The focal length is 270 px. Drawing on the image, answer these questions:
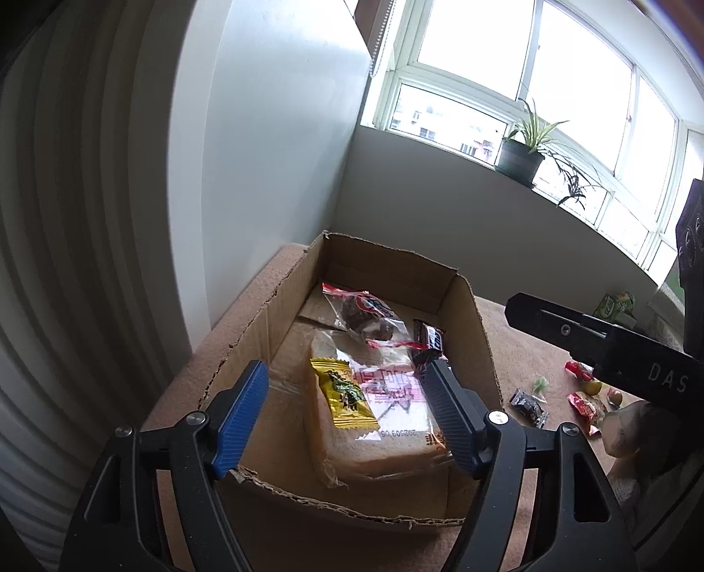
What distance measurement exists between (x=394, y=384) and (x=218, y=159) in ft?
0.655

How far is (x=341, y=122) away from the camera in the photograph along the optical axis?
48.6cm

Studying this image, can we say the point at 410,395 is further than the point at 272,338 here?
No

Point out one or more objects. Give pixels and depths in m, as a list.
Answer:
- bagged bread (387, 418): 0.138 m
- yellow candy packet (343, 394): 0.135 m

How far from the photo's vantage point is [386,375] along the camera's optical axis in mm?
169

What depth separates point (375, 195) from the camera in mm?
730

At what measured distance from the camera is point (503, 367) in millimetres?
266

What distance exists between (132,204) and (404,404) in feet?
0.686

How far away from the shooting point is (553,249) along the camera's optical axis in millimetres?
691

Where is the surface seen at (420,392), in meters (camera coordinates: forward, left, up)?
(0.165, -0.048, -0.066)

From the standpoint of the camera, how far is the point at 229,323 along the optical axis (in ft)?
0.769

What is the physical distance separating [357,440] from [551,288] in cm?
96.5

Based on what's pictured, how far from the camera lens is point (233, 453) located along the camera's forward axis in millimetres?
69

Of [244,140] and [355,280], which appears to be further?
[355,280]

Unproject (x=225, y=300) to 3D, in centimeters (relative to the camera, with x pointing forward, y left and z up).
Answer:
(25.4, 12.2, -0.8)

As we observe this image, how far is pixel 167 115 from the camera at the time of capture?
93 millimetres

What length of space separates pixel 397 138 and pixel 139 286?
689 millimetres

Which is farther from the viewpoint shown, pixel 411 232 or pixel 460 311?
pixel 411 232
